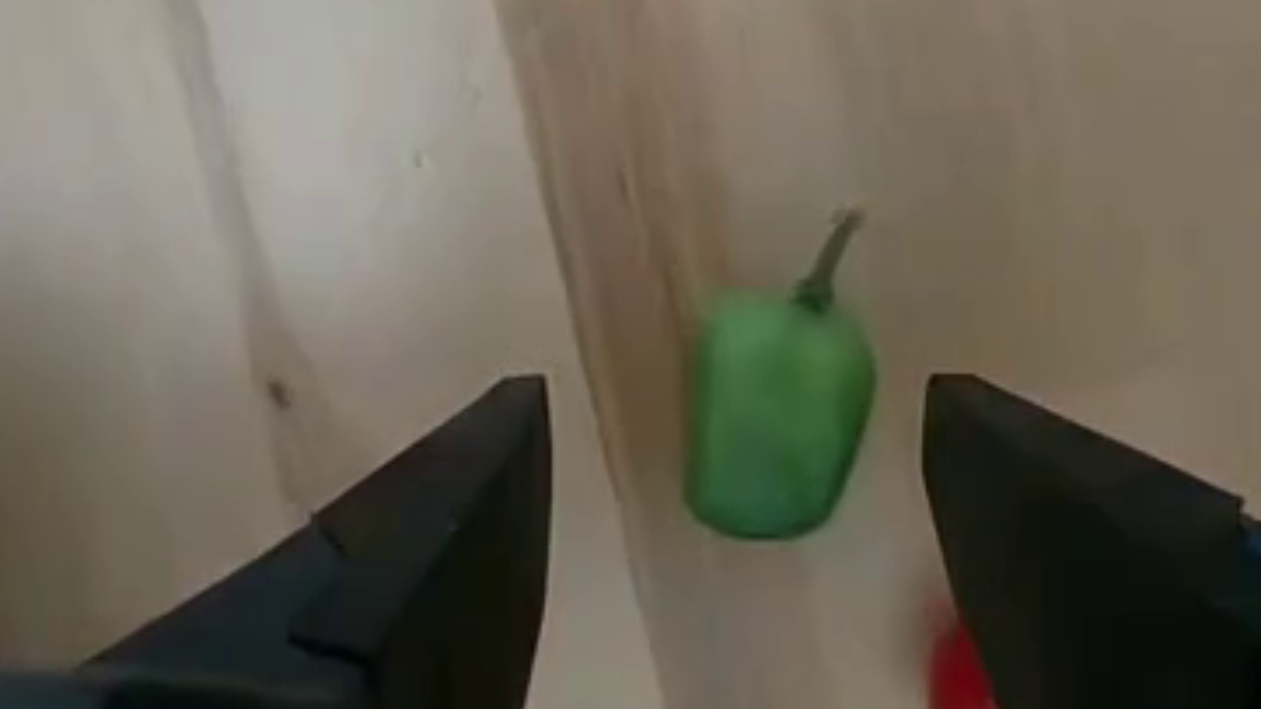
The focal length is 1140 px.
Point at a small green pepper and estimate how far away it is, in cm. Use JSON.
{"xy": [777, 410], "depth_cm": 14.2}
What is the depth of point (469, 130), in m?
0.16
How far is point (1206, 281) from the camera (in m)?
0.17
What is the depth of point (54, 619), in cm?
15.4
